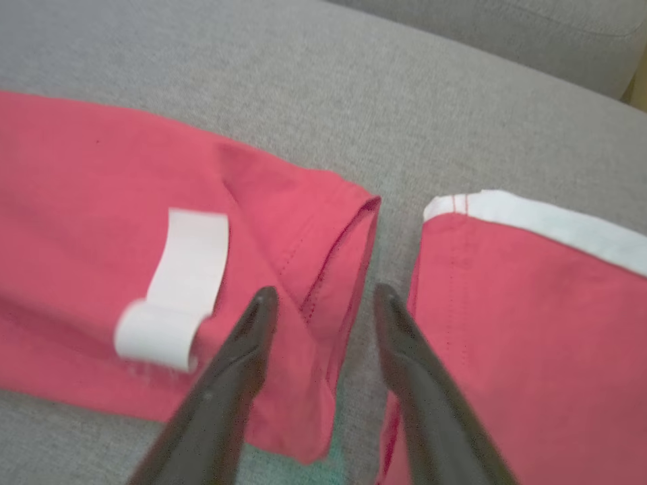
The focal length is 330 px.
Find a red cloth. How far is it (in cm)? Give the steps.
Location: (39, 180)
Edge pixels: (71, 403), (141, 112)
Span in the image = sqrt((141 - 71)^2 + (403 - 112)^2) = 299 px
Actual span ≈ 13.2 cm
Depth = focal length * actual span / span in the image = 330 * 13.2 / 299 = 14.6 cm
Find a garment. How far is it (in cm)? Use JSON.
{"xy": [584, 324], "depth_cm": 11.5}
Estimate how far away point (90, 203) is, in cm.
13.9
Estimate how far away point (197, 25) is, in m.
0.203
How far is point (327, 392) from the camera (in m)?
0.120
